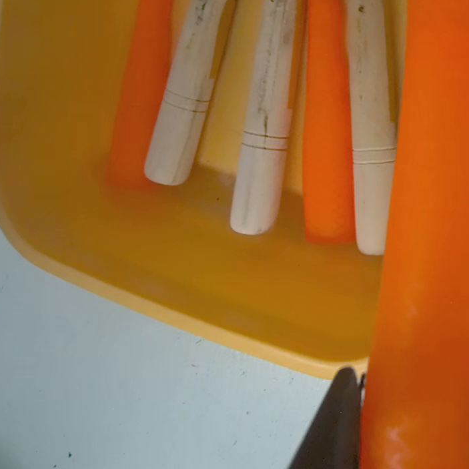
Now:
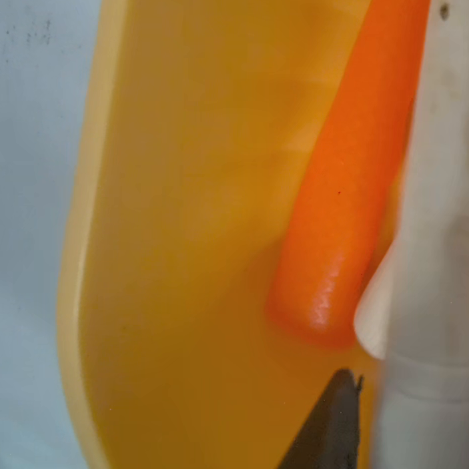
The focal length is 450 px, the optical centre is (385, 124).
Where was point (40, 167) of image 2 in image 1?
out of view
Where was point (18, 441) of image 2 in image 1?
out of view
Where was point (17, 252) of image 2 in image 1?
out of view
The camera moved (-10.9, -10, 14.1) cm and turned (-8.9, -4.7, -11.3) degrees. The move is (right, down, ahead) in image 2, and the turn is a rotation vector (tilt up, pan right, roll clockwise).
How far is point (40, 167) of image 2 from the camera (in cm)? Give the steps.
In image 1: out of view, so can't triangulate
Depth by eye ≈ 20.9 cm
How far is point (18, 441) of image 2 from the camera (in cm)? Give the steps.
In image 1: out of view, so can't triangulate
Depth by eye ≈ 24.2 cm
